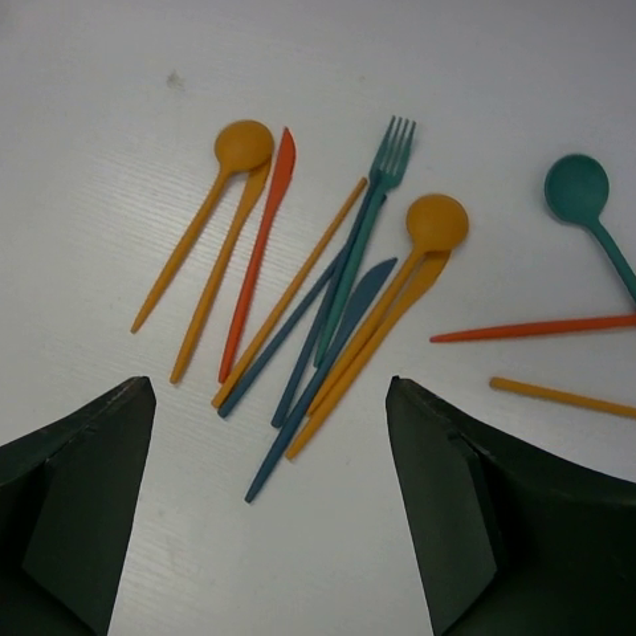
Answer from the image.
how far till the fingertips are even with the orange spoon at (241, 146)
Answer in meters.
~0.254 meters

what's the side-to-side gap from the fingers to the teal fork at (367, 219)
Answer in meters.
right 0.066 meters

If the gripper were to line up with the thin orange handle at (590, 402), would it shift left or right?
right

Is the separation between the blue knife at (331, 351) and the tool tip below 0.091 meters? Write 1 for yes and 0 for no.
0

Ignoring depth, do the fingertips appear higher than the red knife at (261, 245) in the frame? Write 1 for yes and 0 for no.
0

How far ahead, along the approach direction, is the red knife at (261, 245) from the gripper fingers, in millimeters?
~191 millimeters

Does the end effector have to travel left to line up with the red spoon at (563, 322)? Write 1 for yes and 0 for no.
0

